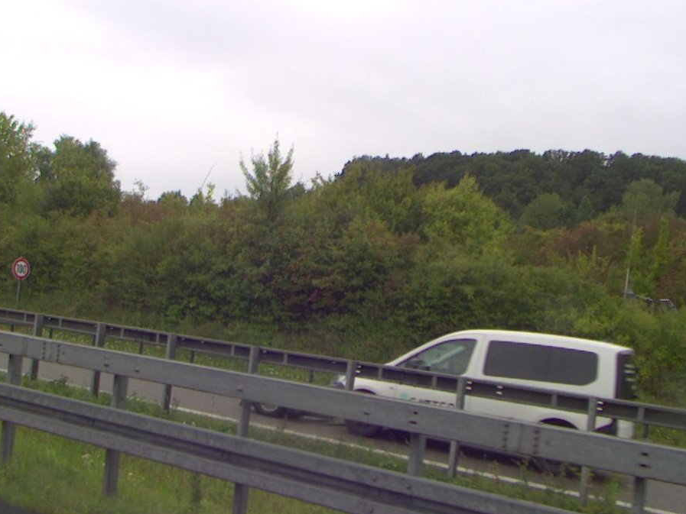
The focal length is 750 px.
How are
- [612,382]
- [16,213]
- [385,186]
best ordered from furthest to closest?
1. [16,213]
2. [385,186]
3. [612,382]

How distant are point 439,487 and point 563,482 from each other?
1.19m

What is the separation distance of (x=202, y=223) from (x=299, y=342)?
6.67 metres

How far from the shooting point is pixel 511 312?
22.0 m

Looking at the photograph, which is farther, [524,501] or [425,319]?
[425,319]

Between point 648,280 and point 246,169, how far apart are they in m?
31.8

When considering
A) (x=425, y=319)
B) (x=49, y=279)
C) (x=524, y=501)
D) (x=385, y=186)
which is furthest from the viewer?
(x=49, y=279)

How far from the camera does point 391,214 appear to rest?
30.0 metres

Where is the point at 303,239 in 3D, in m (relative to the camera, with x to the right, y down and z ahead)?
(-1.38, -0.56, 25.73)

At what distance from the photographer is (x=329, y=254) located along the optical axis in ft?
80.5

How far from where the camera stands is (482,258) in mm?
26866

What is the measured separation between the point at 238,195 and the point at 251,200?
5.45ft

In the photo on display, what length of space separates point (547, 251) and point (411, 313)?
43445 mm

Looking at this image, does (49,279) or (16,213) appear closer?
(49,279)

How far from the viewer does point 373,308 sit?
935 inches

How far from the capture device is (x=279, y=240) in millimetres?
25045

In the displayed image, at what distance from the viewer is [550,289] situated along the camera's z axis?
871 inches

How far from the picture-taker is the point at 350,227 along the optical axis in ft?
80.0

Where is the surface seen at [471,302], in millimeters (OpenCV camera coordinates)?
(3662, 1299, 22172)

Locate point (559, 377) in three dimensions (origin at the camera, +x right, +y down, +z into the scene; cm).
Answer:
(278, 152, 996)

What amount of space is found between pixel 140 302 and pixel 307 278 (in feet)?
25.3

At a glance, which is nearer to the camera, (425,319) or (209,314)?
(425,319)

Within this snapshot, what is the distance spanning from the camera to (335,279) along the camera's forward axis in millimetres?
23960
